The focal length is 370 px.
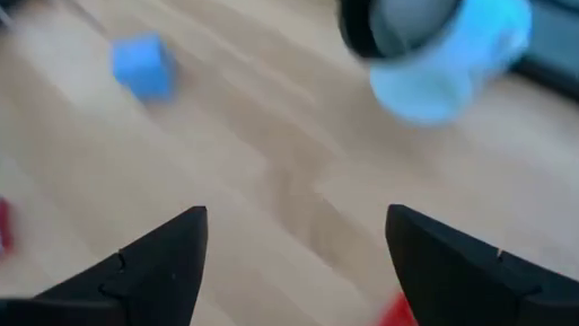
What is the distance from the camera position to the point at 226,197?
37.1 cm

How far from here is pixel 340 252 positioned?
1.116ft

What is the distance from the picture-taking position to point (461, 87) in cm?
38.7

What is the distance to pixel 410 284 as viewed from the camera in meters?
0.095

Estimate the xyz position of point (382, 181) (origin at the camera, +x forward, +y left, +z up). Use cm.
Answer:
(36.8, -9.1, -1.8)

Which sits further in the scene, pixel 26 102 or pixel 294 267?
pixel 26 102

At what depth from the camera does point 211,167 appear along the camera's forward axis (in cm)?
38.7

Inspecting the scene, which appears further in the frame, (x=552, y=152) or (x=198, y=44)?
(x=198, y=44)

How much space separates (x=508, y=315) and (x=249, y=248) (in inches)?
11.75

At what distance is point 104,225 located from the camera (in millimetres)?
365

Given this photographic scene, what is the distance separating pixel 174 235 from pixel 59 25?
0.560 meters

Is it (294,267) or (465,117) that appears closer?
(294,267)

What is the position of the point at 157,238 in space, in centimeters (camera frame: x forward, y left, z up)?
(8.0, 2.9, -1.7)

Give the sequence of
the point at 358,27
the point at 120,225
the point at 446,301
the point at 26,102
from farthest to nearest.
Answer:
the point at 26,102, the point at 120,225, the point at 358,27, the point at 446,301

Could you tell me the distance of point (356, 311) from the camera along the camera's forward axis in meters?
0.317

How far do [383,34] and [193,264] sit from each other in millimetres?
293

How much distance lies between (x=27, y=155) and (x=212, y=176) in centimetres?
22.8

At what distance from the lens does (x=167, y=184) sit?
15.01 inches

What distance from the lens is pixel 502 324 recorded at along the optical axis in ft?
0.211

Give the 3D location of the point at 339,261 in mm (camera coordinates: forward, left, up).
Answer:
(337, -44, -89)

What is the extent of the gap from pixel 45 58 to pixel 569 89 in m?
0.626

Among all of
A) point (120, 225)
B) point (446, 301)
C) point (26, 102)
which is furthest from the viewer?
point (26, 102)

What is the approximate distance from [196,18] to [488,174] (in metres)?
0.397
